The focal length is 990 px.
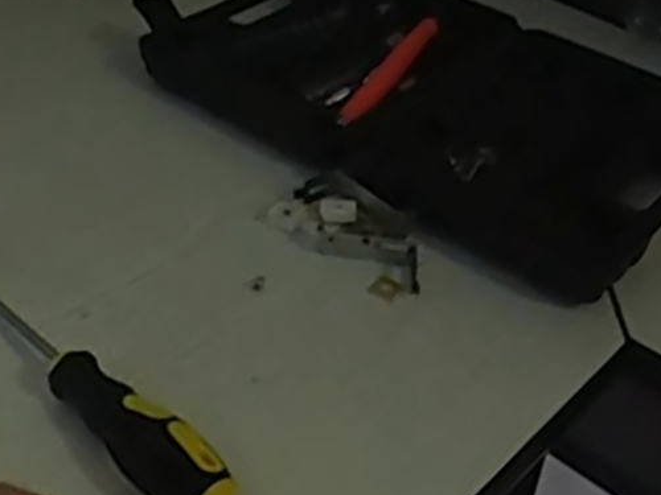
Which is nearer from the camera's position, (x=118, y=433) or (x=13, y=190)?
(x=118, y=433)

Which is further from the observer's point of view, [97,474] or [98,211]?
[98,211]

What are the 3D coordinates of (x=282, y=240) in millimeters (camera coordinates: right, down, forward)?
(-26, -4, 527)

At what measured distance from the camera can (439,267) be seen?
510 millimetres

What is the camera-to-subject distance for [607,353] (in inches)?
18.98

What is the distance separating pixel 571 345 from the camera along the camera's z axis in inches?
19.12

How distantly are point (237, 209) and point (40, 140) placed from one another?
130mm

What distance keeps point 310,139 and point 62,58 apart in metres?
0.191

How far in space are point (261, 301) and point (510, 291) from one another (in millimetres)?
128

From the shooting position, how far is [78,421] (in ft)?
1.390

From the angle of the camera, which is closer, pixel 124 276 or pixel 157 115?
pixel 124 276

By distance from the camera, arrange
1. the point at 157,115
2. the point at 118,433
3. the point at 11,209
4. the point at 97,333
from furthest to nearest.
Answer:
1. the point at 157,115
2. the point at 11,209
3. the point at 97,333
4. the point at 118,433

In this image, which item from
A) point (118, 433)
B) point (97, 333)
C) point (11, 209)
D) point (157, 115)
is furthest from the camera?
point (157, 115)

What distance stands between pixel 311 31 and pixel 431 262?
0.225 metres

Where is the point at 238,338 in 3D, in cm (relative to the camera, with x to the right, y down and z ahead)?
(-4.4, 4.4, 47.4)

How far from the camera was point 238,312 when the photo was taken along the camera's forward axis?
48.7 centimetres

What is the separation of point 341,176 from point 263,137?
6.2cm

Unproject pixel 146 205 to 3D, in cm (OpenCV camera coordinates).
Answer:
(-10.1, -2.3, 54.3)

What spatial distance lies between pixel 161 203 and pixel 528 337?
0.689 ft

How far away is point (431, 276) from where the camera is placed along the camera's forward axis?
1.654 feet

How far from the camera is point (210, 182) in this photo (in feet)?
1.836

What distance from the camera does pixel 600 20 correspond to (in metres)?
0.741

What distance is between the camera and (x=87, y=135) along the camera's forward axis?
23.07 inches
